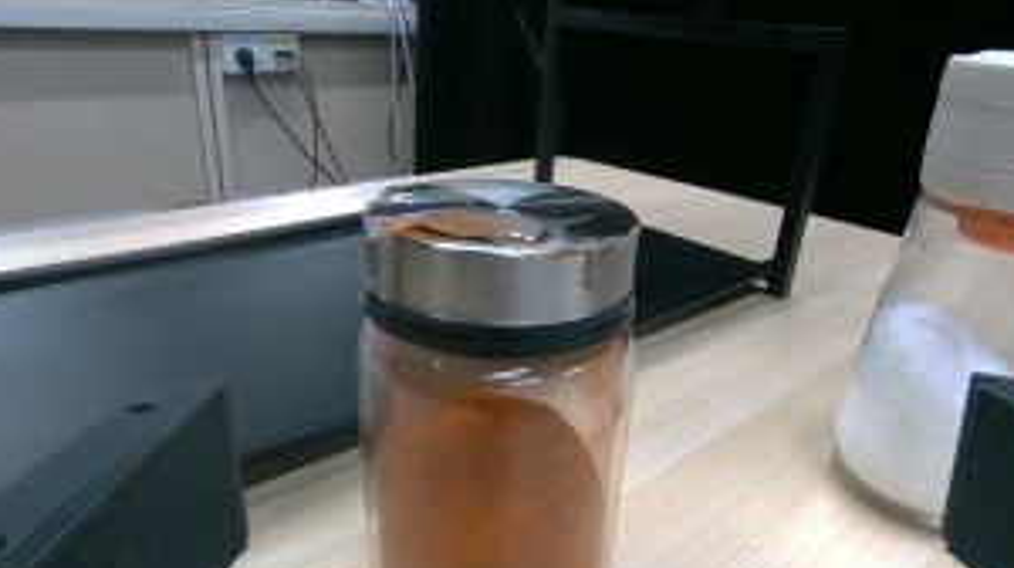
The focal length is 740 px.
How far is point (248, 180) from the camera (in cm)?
168.3
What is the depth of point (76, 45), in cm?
137.8
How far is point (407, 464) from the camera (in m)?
0.14
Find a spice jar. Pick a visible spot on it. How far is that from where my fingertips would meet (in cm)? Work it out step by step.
Where the fingertips would meet: pixel (596, 395), depth ≈ 11.4 cm
Spice jar: pixel (495, 339), depth ≈ 12.2 cm
Forward = object depth - fingertip depth = 12.2 - 11.4 = 0.8 cm
Right of the fingertips ≈ -1.6 cm
Down from the fingertips ≈ -0.9 cm
Distance = √(forward² + right² + down²) = √(0.8² + (-1.6)² + (-0.9)²) = 2.0 cm
